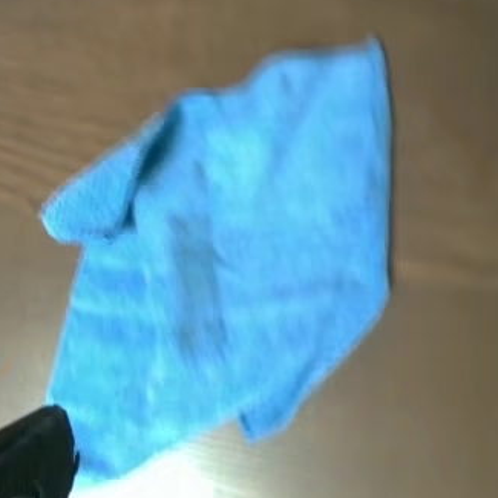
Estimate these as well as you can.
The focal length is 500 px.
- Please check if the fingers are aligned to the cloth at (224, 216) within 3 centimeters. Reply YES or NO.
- NO
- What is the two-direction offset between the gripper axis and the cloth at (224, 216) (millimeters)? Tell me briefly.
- Go 58 millimeters left and 41 millimeters down.
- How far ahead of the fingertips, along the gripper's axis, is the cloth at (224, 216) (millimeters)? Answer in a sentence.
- Along the gripper's pointing direction, the cloth at (224, 216) lies ahead of the fingertips by 250 millimeters.
